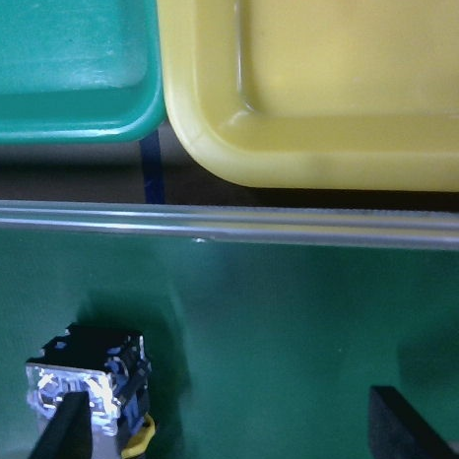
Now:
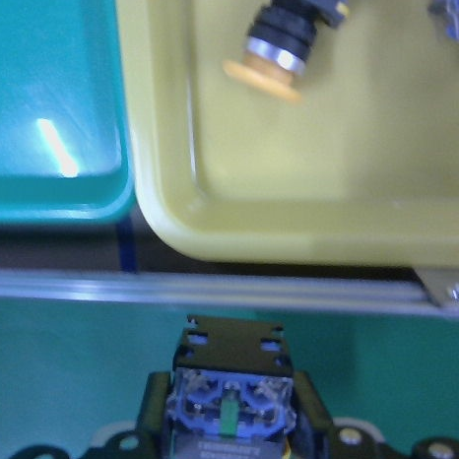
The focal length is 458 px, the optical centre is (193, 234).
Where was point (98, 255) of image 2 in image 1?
[121, 190]
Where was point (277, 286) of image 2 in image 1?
[348, 214]
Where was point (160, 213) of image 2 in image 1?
[195, 128]
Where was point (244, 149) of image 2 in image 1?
[304, 47]
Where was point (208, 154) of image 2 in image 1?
[257, 56]
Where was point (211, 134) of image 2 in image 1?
[261, 29]
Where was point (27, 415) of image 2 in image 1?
hidden
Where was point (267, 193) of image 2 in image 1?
[331, 107]
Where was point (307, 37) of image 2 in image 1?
out of view
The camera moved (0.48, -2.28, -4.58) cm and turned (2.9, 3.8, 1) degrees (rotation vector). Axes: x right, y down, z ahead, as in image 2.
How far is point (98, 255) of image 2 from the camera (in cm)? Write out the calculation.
Match in image 1: (121, 190)
Lens distortion: small
With the camera's turn undone = (121, 190) rotated by (-2.9, -3.8, -1) degrees = (89, 214)
Disparity in y = 214 − 255 = -41 px
Pixels from centre = 214 − 234 = -20 px
Depth = (focal length × move down − pixels from centre × move ahead) / disparity = (458 × (-2.28) − (-20) × (-4.58)) / (-41) = (-1044.24 − 91.6) / (-41) = -1135.84 / (-41) = 27.7 cm
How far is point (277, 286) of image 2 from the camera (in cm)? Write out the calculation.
Match in image 1: (348, 214)
Lens distortion: small
With the camera's turn undone = (348, 214) rotated by (-2.9, -3.8, -1) degrees = (315, 235)
Disparity in y = 235 − 286 = -51 px
Pixels from centre = 235 − 234 = 1 px
Depth = (focal length × move down − pixels from centre × move ahead) / disparity = (458 × (-2.28) − 1 × (-4.58)) / (-51) = (-1044.24 − (-4.58)) / (-51) = -1039.66 / (-51) = 20.4 cm
